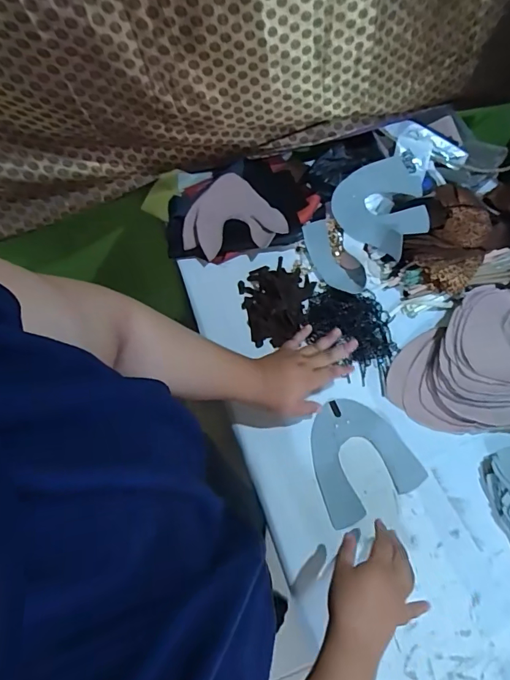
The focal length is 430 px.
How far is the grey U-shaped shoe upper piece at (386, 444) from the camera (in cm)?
66.0
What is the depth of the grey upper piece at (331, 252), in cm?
79.1
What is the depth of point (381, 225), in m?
0.779
